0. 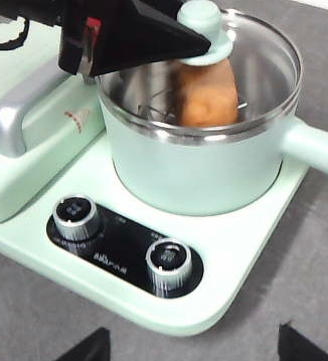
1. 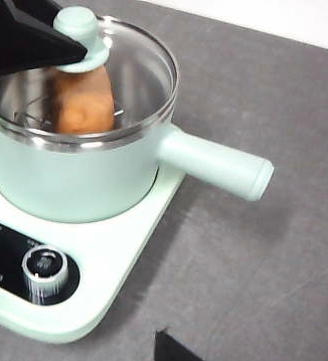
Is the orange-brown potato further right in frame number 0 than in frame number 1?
yes
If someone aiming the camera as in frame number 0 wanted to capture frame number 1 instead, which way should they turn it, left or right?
right
